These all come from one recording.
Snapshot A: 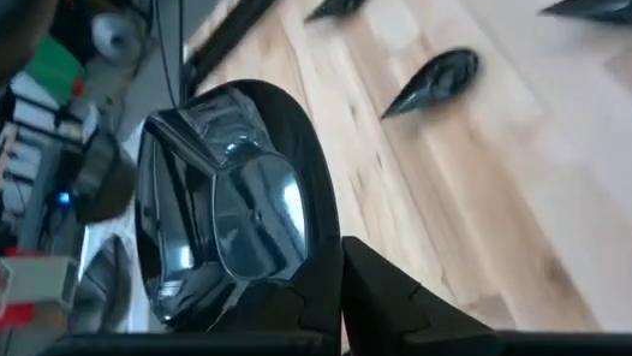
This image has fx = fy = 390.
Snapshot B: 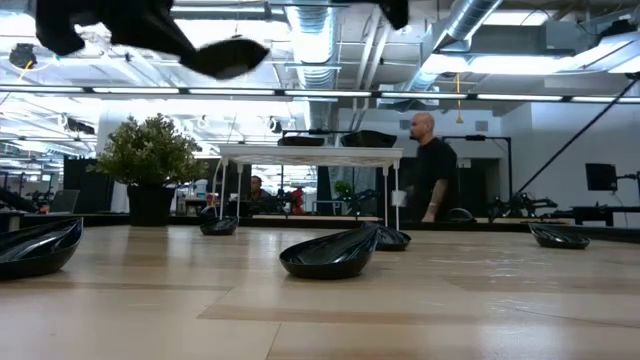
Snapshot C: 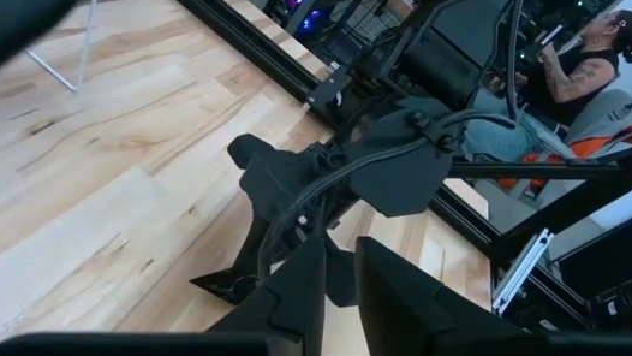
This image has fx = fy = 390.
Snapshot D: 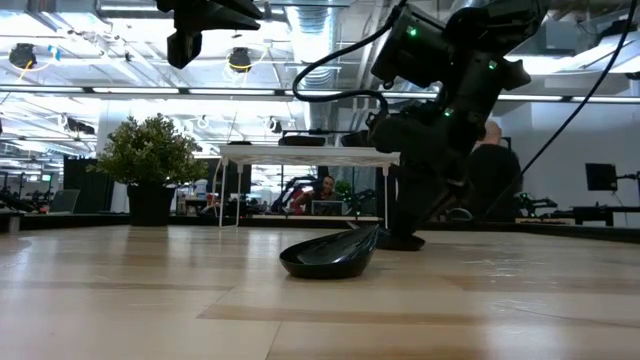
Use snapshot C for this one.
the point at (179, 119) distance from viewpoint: 48.4 centimeters
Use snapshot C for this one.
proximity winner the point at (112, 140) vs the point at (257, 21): The point at (112, 140)
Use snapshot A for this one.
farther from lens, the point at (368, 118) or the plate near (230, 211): The point at (368, 118)
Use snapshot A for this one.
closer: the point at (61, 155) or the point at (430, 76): The point at (430, 76)
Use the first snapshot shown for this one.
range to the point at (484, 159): 31.8 centimeters
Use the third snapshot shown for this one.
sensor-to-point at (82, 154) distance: 37.6 centimeters
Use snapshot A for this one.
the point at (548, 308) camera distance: 25.6 centimeters
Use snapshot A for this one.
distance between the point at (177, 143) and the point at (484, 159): 25.2 centimeters
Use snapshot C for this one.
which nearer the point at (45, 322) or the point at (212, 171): The point at (45, 322)
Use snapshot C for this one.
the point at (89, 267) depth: 31.3 centimeters
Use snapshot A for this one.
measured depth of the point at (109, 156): 39.2 centimeters
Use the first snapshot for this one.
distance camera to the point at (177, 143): 15.5 centimeters
